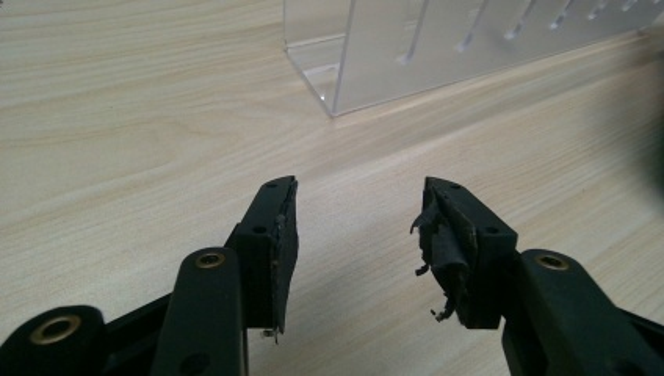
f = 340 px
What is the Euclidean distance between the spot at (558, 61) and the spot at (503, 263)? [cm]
23.4 cm
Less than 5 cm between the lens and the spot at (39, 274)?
nope
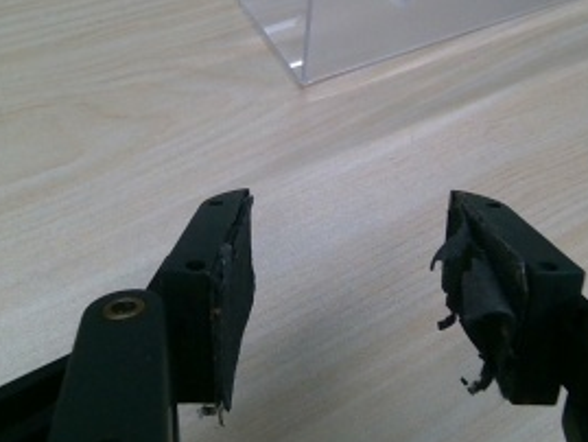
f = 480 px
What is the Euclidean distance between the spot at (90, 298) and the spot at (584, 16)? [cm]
23.6 cm
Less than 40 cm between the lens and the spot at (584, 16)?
yep
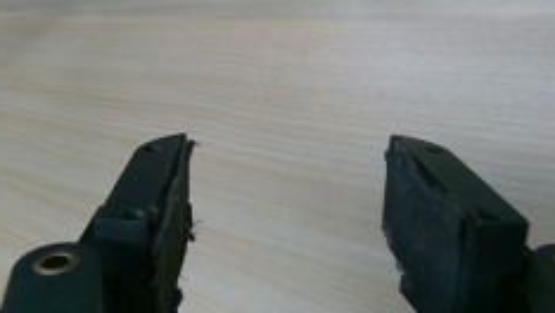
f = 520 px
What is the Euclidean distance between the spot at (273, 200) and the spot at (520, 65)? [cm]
8.2 cm
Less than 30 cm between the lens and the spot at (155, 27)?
yep
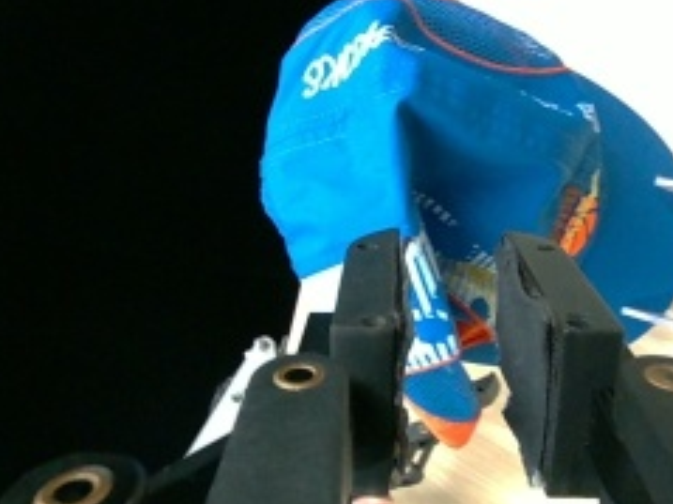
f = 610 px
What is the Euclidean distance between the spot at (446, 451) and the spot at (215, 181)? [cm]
94.1 cm
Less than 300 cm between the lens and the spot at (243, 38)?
yep
